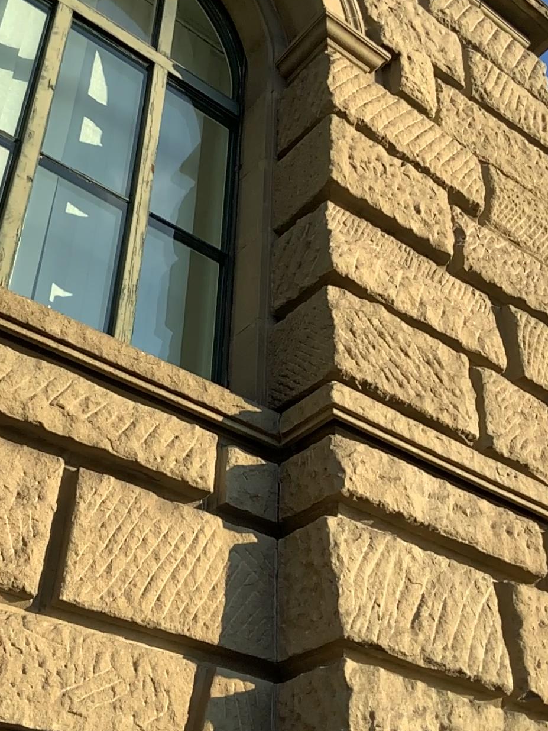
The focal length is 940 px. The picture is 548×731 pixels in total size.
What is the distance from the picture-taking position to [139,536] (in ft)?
9.71

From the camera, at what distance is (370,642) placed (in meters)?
2.94

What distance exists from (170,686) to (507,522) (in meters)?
1.57

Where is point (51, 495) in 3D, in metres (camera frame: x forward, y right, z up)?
(2.83, -0.67, -0.39)

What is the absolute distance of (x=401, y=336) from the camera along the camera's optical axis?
388cm

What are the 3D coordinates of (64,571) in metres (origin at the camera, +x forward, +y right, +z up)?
(2.75, -0.62, -0.61)

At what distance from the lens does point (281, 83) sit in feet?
15.9

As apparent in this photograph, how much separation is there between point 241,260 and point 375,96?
3.76 ft

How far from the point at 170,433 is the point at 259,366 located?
78cm

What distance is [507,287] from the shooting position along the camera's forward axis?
4689 millimetres

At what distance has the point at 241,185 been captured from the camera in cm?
466

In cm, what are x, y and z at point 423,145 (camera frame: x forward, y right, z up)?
(489, 77, 113)

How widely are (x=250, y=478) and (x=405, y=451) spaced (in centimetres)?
61

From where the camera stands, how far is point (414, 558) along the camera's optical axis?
329 centimetres

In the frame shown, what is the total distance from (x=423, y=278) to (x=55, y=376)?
1883 mm

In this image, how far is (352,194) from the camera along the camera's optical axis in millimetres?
4148

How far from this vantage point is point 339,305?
12.3 feet
